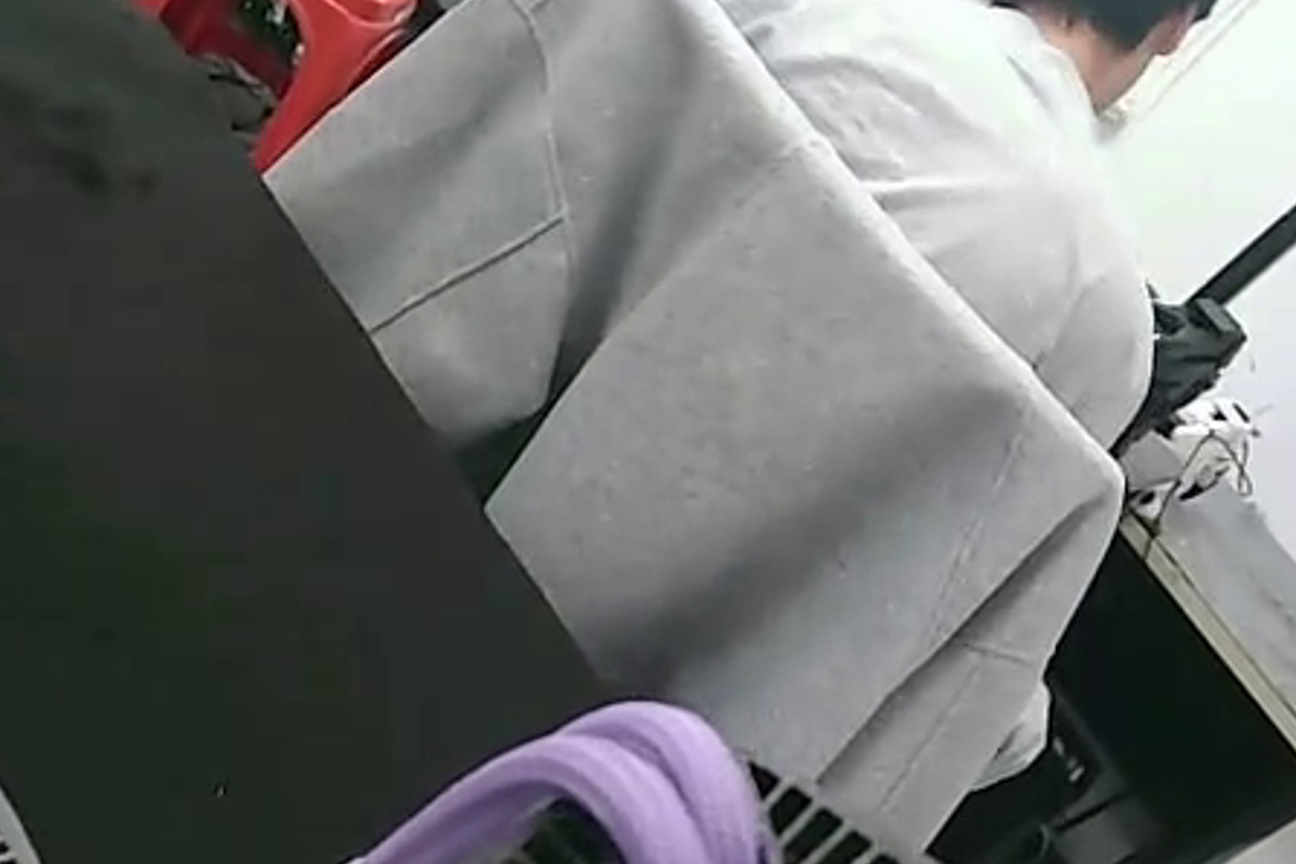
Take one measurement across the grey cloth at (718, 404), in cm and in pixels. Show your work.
Real span: about 54.9 cm
Edge pixels: (414, 47), (1003, 738)
Span in pixels = sqrt((1003 - 414)^2 + (738 - 47)^2) = 908 px
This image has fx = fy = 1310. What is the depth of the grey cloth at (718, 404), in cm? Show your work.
Depth = focal length * real span / span in pixels = 1310 * 54.9 / 908 = 79.2 cm
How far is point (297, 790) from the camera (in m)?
0.500
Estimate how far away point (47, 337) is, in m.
0.559
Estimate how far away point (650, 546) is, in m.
0.797
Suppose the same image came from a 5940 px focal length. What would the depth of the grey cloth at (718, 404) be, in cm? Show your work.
Depth = focal length * real span / span in pixels = 5940 * 54.9 / 908 = 359.1 cm
